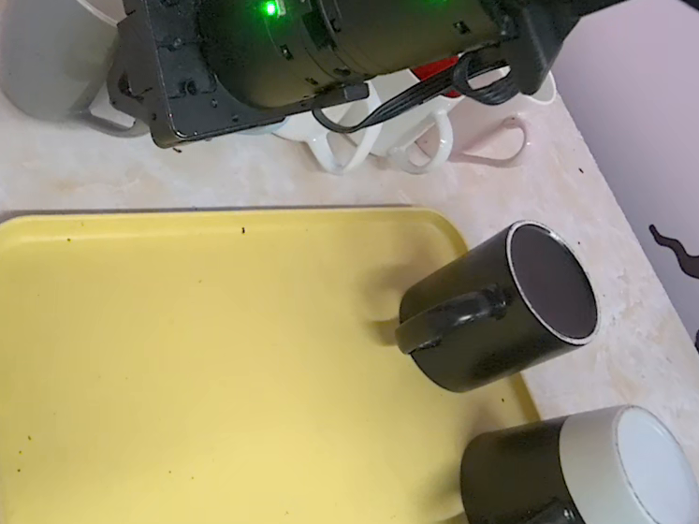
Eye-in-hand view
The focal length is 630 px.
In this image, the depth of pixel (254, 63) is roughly 22cm.
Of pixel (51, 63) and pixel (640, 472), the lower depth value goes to pixel (51, 63).
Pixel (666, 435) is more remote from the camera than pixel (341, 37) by 22cm.
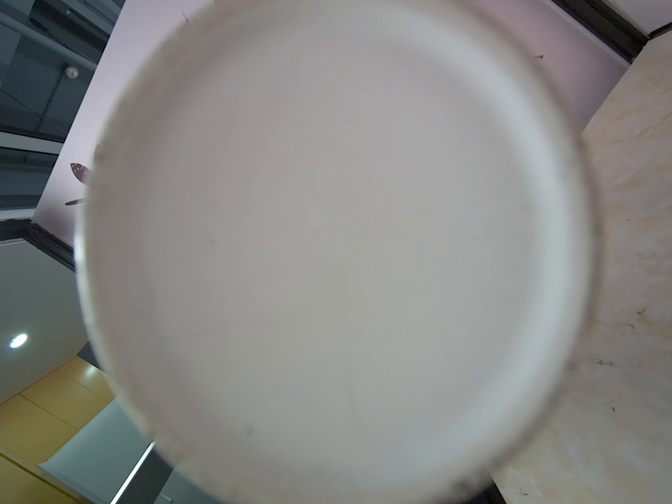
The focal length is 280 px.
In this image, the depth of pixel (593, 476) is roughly 29cm.
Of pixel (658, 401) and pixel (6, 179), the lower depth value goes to pixel (658, 401).
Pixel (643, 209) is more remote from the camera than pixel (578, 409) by 5cm.
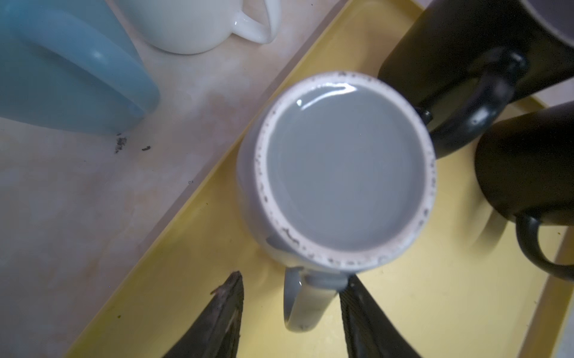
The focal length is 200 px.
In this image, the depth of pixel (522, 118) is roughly 16cm.
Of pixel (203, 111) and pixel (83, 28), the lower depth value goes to pixel (83, 28).
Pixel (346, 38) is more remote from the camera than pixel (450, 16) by 7cm.
